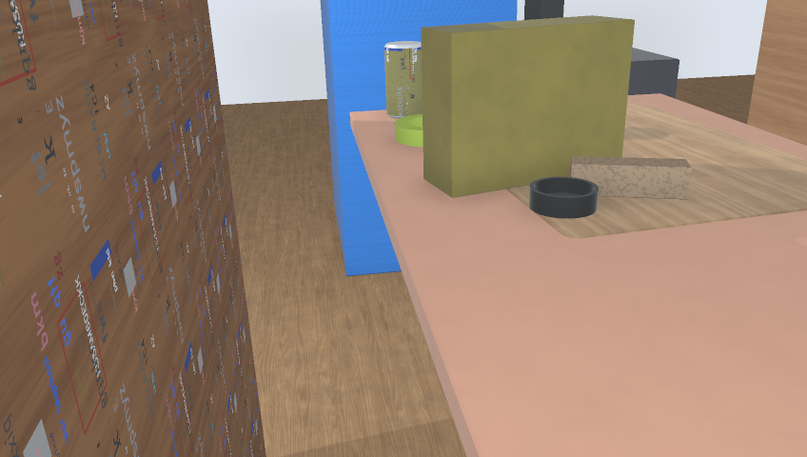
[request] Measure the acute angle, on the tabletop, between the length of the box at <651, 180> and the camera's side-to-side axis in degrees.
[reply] 11
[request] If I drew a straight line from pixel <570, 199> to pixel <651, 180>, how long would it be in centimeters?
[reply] 11
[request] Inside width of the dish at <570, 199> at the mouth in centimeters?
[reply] 6
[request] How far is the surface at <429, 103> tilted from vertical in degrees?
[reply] 0
